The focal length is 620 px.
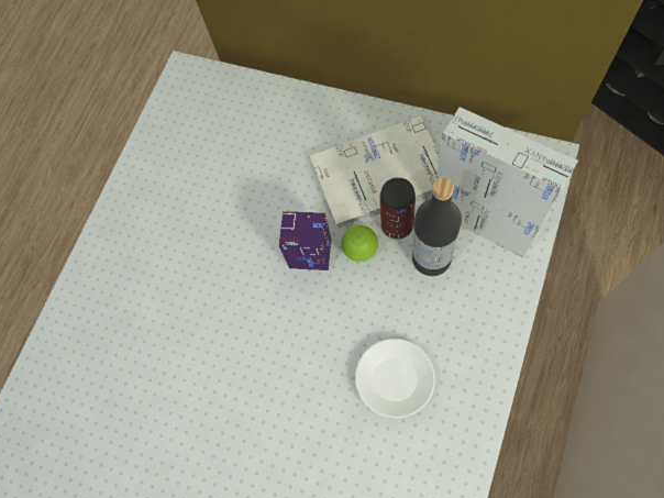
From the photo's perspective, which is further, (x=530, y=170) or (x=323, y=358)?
(x=323, y=358)

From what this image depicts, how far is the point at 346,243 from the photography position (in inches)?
45.91

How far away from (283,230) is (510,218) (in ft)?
1.311

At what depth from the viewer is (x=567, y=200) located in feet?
6.980

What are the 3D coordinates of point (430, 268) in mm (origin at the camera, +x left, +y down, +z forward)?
(-182, 37, 1149)

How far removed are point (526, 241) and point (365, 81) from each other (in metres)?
0.672

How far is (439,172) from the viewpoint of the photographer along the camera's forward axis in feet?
3.547

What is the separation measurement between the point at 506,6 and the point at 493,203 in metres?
0.415

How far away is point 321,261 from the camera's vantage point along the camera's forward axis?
116.2cm

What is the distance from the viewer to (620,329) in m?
1.652

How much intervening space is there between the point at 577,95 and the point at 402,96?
418mm

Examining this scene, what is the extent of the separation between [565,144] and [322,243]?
1.801 ft

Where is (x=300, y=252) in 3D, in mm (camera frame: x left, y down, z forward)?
(58, 6, 1127)

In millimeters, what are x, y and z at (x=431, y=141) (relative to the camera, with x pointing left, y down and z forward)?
(-202, -219, 1268)

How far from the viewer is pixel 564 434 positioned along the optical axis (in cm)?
185.3

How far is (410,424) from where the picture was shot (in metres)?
1.089

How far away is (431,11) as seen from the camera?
128.4 centimetres

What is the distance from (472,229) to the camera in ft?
3.939

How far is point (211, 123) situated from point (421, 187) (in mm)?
489
